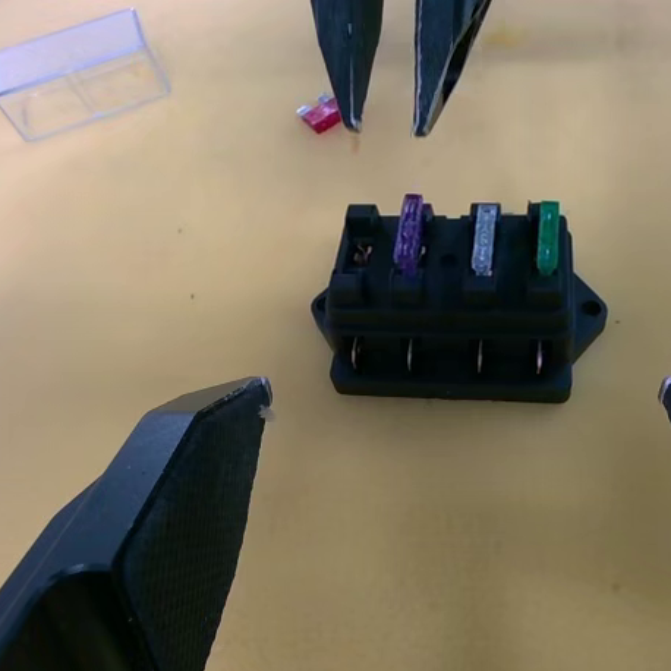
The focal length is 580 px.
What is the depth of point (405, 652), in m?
0.12
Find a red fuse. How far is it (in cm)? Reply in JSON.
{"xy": [320, 115], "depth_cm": 21.2}
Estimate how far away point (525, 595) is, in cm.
12.5
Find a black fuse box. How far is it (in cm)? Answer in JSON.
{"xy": [457, 308], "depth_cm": 13.6}
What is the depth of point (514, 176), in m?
0.19
